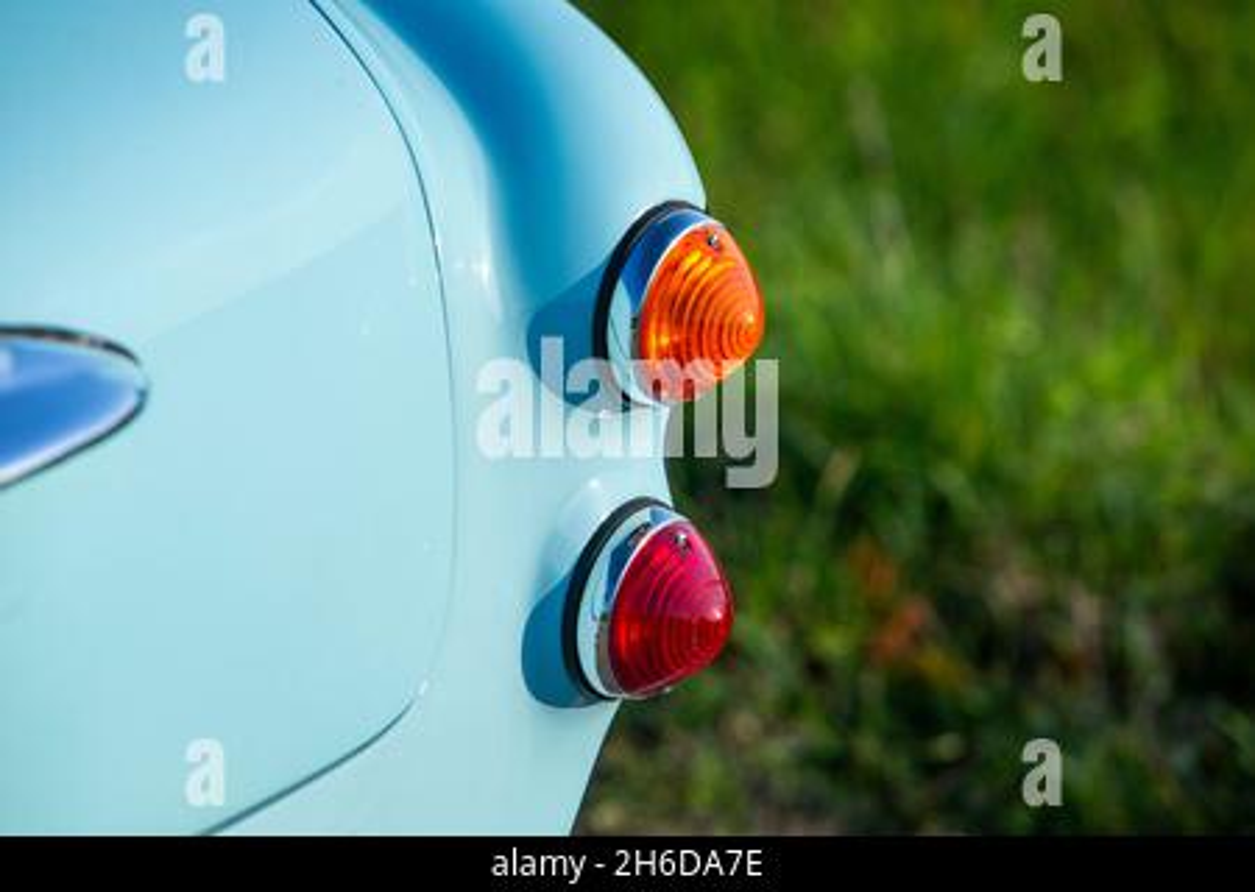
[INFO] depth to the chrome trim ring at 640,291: 102.6 cm
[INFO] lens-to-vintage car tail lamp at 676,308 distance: 103.5 cm
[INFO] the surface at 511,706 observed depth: 103.0 cm
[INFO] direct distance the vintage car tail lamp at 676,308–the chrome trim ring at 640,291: 1.7 cm
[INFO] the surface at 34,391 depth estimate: 88.2 cm
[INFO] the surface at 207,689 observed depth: 92.4 cm
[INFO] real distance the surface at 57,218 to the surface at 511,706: 25.0 cm
